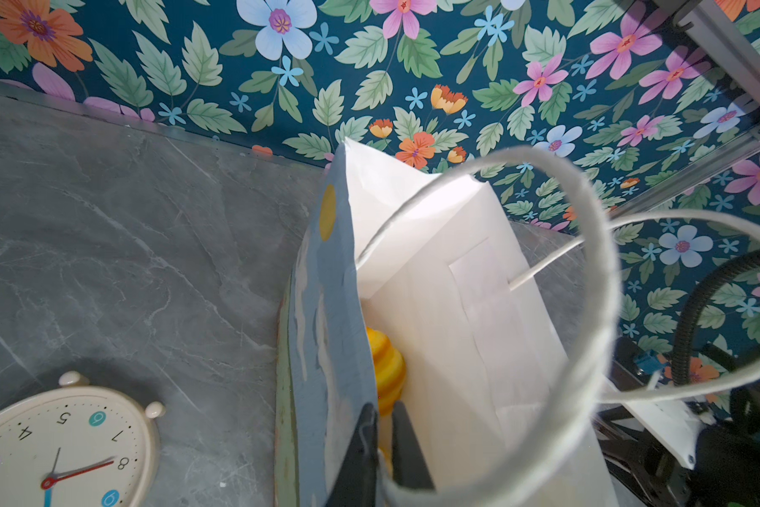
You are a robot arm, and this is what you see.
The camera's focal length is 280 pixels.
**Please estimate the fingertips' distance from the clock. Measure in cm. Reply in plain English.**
The clock is 29 cm away.

